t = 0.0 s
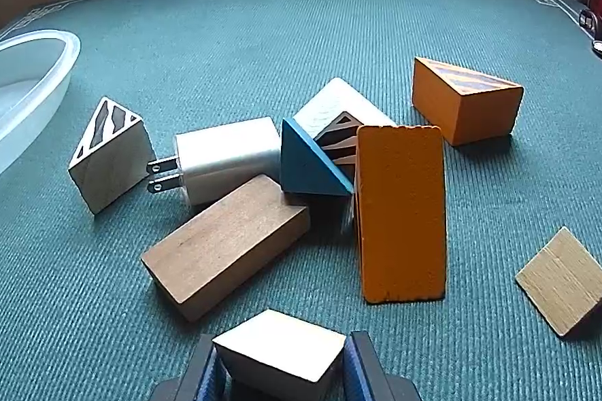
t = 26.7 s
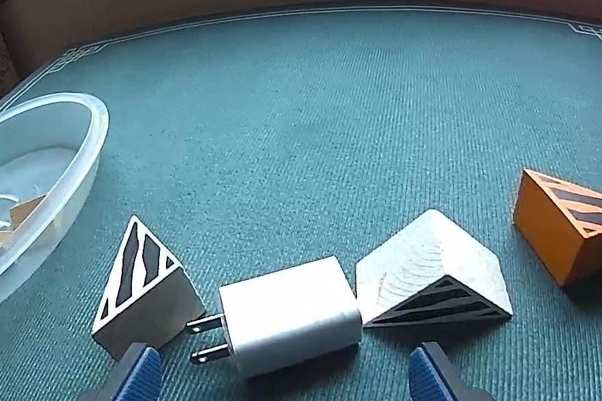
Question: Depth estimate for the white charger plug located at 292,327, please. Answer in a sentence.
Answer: From the viewpoint of this photo, the white charger plug located at 292,327 is 12.5 cm away.

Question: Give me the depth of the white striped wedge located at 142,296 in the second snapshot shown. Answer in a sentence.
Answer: Relative to the camera, the white striped wedge located at 142,296 in the second snapshot shown sits at a depth of 13.4 cm.

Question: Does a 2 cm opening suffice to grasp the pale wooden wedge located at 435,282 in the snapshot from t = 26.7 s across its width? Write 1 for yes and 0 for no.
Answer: 0

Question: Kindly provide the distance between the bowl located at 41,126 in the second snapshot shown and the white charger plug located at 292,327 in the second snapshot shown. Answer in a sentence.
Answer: From the bowl located at 41,126 in the second snapshot shown to the white charger plug located at 292,327 in the second snapshot shown it is 27.7 cm.

